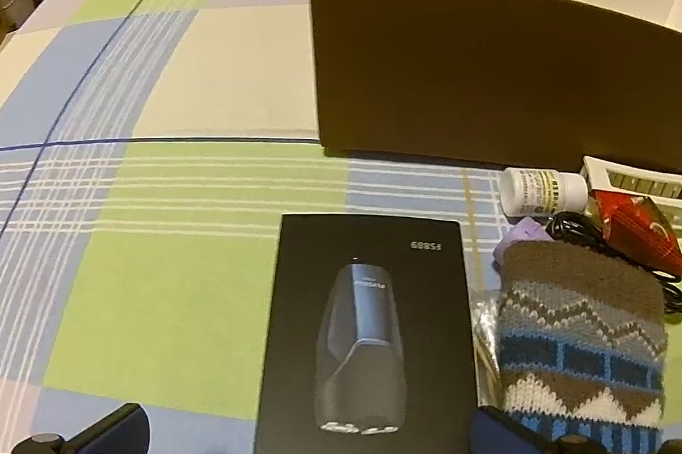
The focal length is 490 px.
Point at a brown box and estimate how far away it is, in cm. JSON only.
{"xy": [486, 21], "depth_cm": 19.2}
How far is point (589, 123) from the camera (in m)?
0.232
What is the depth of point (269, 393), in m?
0.171
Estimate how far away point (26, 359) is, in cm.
22.9
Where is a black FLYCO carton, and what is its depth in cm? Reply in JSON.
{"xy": [368, 388], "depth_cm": 17.0}
